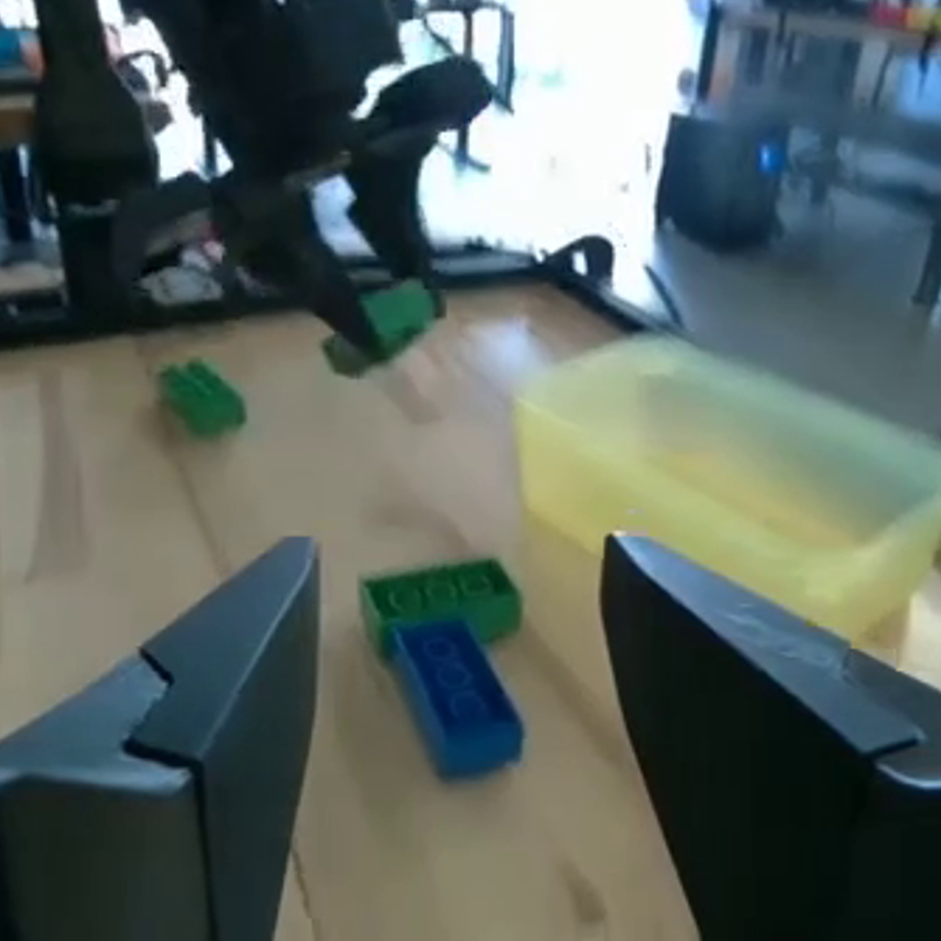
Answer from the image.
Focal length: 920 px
If the camera swivels sideways, in which direction, left or right, does the yellow bin at (692, 453) get centred before it is lost?
a: right
b: left
Answer:
a
If the robot turned its wrist camera as little as possible so that the yellow bin at (692, 453) ended up dead centre, would it turn left or right?
a: right
b: left
Answer:
a
